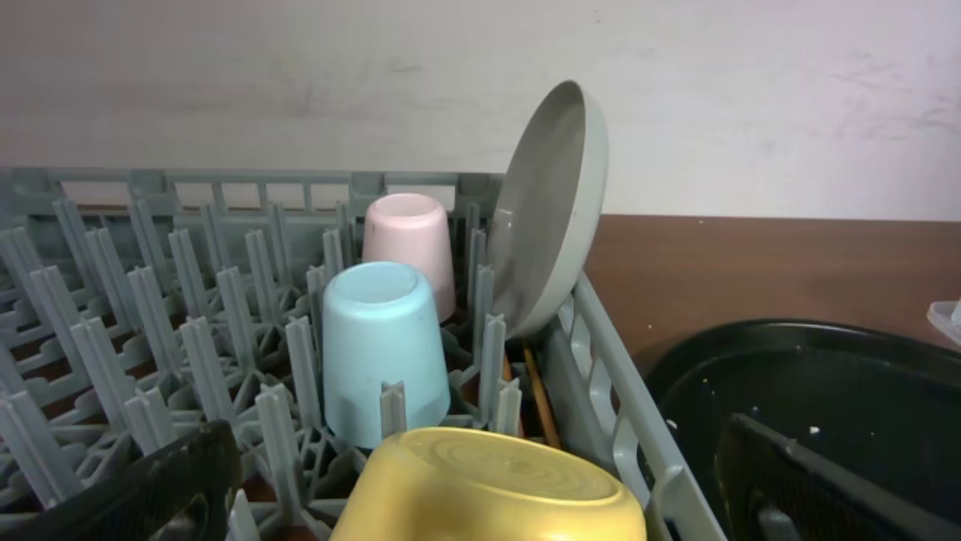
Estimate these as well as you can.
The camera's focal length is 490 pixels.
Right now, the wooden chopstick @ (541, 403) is 22.6 cm from the gripper tips.
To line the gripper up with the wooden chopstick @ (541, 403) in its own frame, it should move 3.8 cm to the right and 14.1 cm down.
